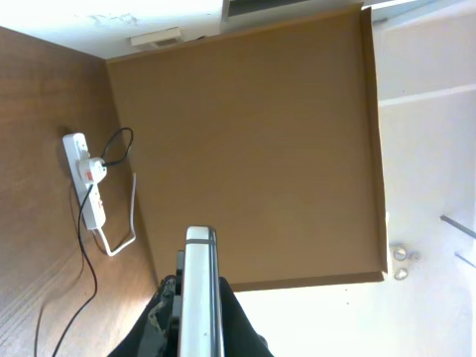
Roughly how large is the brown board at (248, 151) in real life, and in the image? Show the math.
Actual size ≈ 82.4 cm
Edge pixels: (238, 34), (261, 288)
Size in pixels = √((261 - 238)² + (288 - 34)²) = 255 px
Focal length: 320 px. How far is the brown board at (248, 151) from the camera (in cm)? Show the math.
Depth = focal length × actual size / size in pixels = 320 × 82.4 / 255 = 103.4 cm
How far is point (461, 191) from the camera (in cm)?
260.6
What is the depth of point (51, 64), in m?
0.65
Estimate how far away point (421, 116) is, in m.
2.47
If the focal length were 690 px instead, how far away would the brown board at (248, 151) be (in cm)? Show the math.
Depth = focal length × actual size / size in pixels = 690 × 82.4 / 255 = 223.0 cm
